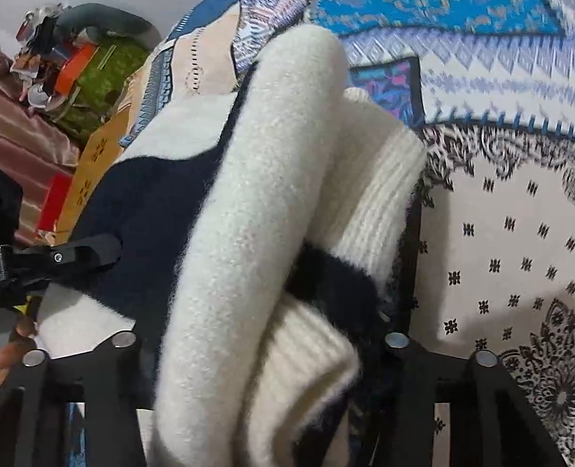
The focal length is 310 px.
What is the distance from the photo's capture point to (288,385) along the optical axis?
2.93 inches

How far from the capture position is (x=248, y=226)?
71 mm

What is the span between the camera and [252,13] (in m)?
0.390

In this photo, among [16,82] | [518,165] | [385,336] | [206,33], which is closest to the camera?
[385,336]

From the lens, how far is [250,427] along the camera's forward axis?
7.2 cm

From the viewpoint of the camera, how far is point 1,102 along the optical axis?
1.123 metres

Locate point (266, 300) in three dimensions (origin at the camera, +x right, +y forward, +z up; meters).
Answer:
(-0.005, 0.075, -0.016)

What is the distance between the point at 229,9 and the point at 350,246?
1.833 feet

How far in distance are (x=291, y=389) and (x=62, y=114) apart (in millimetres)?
1831

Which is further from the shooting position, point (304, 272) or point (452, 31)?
point (452, 31)

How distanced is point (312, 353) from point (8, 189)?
26.6 cm

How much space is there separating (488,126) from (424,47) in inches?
3.43

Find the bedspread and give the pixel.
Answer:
(545, 223)

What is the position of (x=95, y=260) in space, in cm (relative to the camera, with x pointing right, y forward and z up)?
(-10.7, 15.2, -1.7)

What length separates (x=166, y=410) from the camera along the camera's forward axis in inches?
2.49

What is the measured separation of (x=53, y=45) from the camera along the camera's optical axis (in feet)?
3.233

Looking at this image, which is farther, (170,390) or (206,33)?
(206,33)

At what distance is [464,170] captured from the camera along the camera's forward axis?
139 millimetres
